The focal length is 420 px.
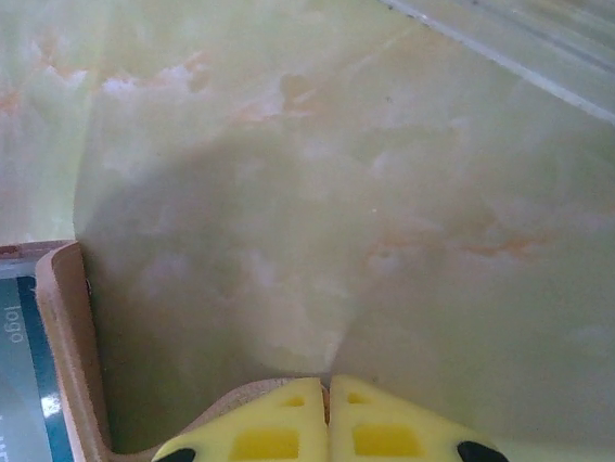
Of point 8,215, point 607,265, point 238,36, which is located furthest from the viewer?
point 8,215

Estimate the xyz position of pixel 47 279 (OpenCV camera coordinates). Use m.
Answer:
(-0.065, 0.012, 0.107)

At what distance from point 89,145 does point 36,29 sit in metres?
0.04

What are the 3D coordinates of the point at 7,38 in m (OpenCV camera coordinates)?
(-0.104, -0.067, 0.148)

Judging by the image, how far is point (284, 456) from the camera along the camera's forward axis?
0.07m

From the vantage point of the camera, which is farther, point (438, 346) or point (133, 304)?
point (133, 304)

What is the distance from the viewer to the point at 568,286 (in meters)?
0.07

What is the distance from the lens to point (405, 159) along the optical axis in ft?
0.27

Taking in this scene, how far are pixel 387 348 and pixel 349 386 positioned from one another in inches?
0.46

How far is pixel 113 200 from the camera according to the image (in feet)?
0.42

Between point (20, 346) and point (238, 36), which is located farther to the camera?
point (20, 346)

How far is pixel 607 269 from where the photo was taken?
0.07 m

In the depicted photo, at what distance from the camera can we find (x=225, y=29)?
0.328ft

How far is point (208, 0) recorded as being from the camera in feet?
0.33

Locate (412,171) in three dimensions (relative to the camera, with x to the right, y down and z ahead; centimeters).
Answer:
(2.0, -1.1, 8.1)

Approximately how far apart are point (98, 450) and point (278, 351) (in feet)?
0.16

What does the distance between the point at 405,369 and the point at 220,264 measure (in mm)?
52

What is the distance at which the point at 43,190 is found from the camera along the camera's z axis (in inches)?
5.84

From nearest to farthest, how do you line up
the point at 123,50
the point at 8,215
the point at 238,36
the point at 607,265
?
the point at 607,265 → the point at 238,36 → the point at 123,50 → the point at 8,215

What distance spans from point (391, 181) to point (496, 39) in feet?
0.10

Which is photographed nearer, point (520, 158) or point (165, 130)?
point (520, 158)

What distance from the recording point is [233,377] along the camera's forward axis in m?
0.11
